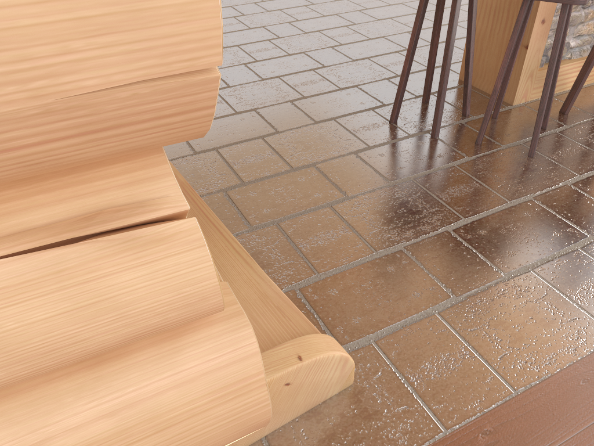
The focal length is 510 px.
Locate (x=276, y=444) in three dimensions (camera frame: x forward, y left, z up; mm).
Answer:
(1598, 64, -688)

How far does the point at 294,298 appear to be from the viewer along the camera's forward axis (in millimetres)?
2095

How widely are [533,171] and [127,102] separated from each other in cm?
275

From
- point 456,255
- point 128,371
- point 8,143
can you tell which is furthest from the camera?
point 456,255

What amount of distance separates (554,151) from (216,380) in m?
2.80

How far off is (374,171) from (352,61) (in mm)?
1682

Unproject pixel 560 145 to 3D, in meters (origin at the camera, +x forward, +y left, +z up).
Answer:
(3.06, -1.57, 0.46)

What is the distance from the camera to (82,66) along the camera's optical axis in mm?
469

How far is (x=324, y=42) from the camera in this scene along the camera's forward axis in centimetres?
458

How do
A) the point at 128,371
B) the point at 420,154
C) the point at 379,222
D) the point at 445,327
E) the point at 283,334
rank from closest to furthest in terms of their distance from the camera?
the point at 128,371
the point at 283,334
the point at 445,327
the point at 379,222
the point at 420,154

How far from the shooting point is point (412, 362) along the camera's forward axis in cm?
184

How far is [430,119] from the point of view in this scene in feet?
11.0

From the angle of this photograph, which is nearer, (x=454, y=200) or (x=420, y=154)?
(x=454, y=200)

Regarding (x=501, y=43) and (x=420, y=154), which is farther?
(x=501, y=43)

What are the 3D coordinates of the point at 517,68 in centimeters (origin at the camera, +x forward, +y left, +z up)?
(338, -145, 101)

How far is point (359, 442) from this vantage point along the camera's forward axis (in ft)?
5.26

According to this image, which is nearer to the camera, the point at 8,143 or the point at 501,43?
the point at 8,143

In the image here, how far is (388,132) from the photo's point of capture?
10.5 ft

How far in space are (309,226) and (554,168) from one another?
1.47 m

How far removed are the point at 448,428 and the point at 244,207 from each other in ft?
4.66

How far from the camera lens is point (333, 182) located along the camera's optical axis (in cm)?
277

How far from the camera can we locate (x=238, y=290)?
73.2 inches

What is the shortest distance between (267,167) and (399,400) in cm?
157
